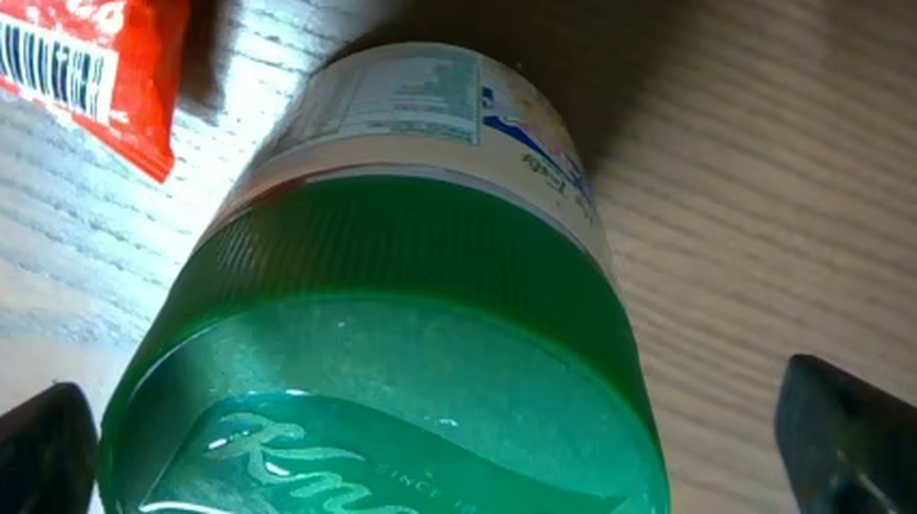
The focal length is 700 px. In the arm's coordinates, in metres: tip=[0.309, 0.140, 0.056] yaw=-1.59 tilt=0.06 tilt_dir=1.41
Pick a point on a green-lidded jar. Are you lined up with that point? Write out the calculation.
Green-lidded jar: pixel (377, 413)
Where the gripper would land: (416, 431)
Error right in the image ≈ -0.003 m
Error up in the image ≈ 0.018 m
Image right, in the arm's axes = (cos(yaw), sin(yaw)) = (cos(-1.59), sin(-1.59)) = (-0.019, -1.000)
Image up, in the arm's axes = (-sin(yaw), cos(yaw)) = (1.000, -0.019)
Move = error right · image right + error up · image up = -0.003 · (-0.019, -1.000) + 0.018 · (1.000, -0.019) = (0.018, 0.003) m
Target = tip + move = (0.309, 0.140) + (0.018, 0.003) = (0.327, 0.143) m
Distance to move = √(0.018² + 0.003²) = 0.018 m
Lined up (within 0.02 m)? 0.018 < 0.02, so yes
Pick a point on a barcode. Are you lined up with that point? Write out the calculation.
Barcode: pixel (44, 61)
Where the gripper would land: (416, 431)
Error right in the image ≈ -0.066 m
Error up in the image ≈ 0.041 m
Image right, in the arm's axes = (cos(yaw), sin(yaw)) = (cos(-1.59), sin(-1.59)) = (-0.019, -1.000)
Image up, in the arm's axes = (-sin(yaw), cos(yaw)) = (1.000, -0.019)
Move = error right · image right + error up · image up = -0.066 · (-0.019, -1.000) + 0.041 · (1.000, -0.019) = (0.042, 0.065) m
Target = tip + move = (0.309, 0.140) + (0.042, 0.065) = (0.351, 0.205) m
Distance to move = √(0.042² + 0.065²) = 0.077 m
Lined up (within 0.02 m)? 0.077 ≥ 0.02, so no
